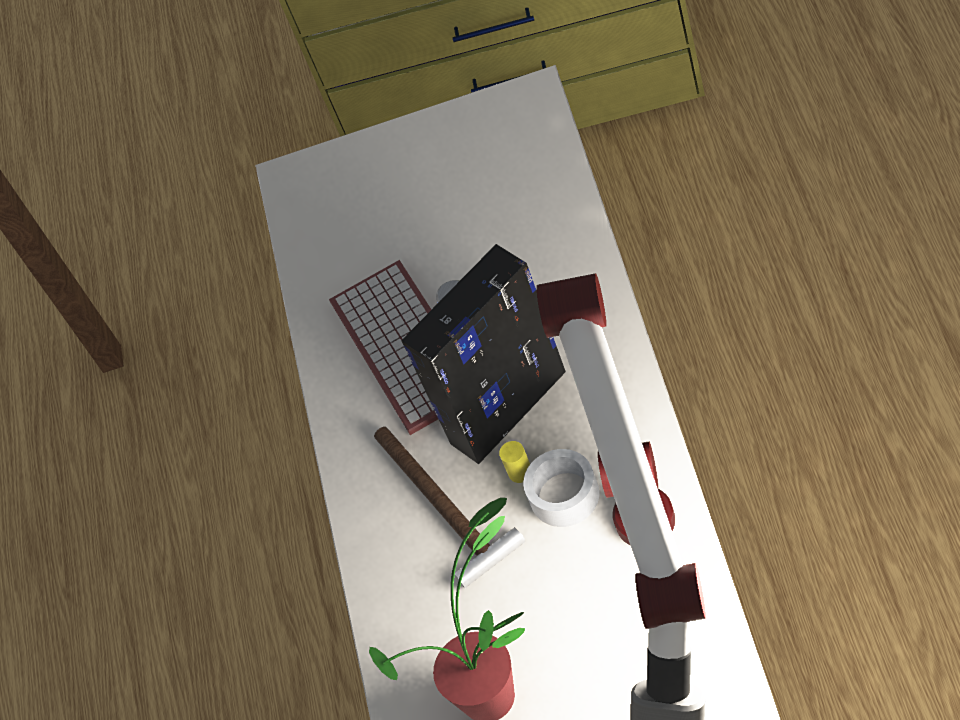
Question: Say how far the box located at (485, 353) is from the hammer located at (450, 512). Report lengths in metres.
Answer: 0.25

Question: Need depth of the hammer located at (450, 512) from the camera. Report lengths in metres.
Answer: 2.87

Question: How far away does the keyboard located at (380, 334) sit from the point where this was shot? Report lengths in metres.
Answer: 3.09

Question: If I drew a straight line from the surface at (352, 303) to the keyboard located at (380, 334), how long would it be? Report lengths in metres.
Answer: 0.08

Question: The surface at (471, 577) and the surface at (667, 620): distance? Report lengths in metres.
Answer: 0.58

